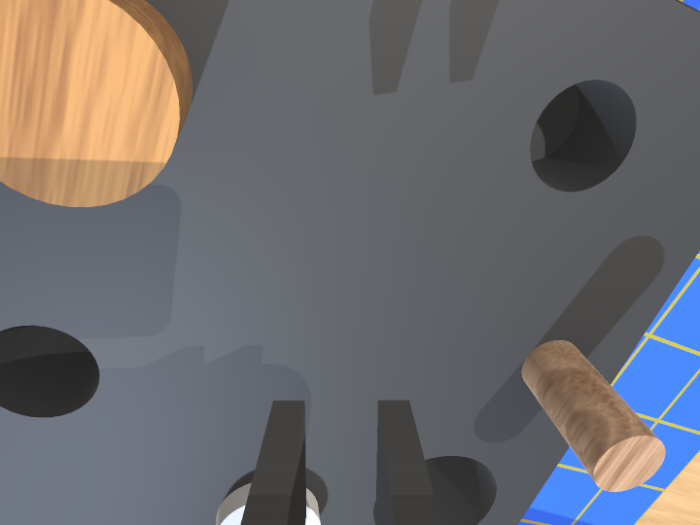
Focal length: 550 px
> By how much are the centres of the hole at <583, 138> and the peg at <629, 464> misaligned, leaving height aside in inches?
around 2.9 inches
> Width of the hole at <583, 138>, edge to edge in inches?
around 1.1 inches
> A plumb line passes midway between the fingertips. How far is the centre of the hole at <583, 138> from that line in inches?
around 3.2 inches
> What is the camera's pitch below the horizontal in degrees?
around 61 deg
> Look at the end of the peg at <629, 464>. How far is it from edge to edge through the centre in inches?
around 0.8 inches
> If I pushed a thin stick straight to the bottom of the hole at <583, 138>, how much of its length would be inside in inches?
around 1.1 inches
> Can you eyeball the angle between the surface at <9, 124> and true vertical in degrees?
around 90 deg
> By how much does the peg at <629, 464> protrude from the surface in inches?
around 1.6 inches
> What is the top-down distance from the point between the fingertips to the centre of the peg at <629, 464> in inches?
around 3.4 inches
